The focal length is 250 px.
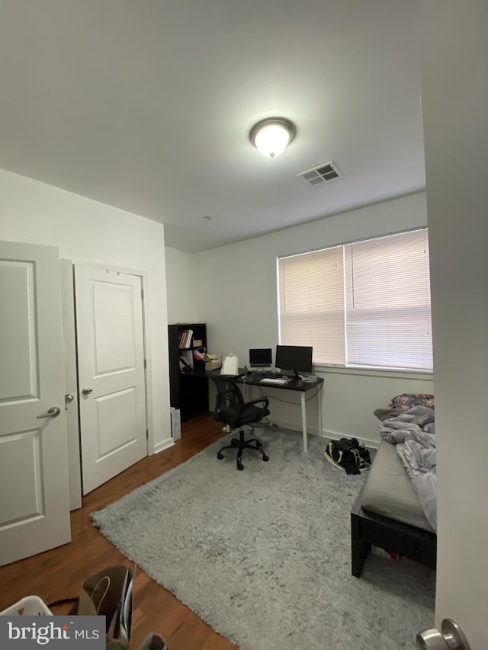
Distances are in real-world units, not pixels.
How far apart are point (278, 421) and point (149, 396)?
1789 millimetres

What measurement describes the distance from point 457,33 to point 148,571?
2.46 meters

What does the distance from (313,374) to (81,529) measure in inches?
106

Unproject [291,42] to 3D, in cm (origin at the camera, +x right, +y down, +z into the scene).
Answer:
(21, -125, 113)

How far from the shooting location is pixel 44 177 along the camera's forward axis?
207 centimetres

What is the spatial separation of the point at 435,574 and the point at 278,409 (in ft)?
7.09

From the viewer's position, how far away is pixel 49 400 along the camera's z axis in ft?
5.85

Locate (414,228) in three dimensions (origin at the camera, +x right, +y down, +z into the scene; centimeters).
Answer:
(176, -100, 263)

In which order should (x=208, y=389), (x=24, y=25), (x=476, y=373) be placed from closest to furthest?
(x=476, y=373) < (x=24, y=25) < (x=208, y=389)

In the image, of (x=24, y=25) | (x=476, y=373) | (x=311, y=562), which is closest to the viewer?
(x=476, y=373)

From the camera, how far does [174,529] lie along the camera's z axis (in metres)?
1.82

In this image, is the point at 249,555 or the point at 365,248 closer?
the point at 249,555

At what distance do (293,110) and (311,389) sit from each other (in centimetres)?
269

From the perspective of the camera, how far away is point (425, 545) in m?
1.26

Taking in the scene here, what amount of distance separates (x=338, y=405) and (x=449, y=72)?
312cm

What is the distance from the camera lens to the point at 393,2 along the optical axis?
100 cm

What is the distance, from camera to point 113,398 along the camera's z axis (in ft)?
8.38

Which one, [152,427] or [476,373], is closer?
[476,373]

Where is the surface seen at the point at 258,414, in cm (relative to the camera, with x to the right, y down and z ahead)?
(16, 95, 269)

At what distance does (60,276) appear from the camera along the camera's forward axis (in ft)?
6.47

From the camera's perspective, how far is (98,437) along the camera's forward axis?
7.88ft

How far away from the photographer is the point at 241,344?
3947mm

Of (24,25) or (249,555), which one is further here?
(249,555)
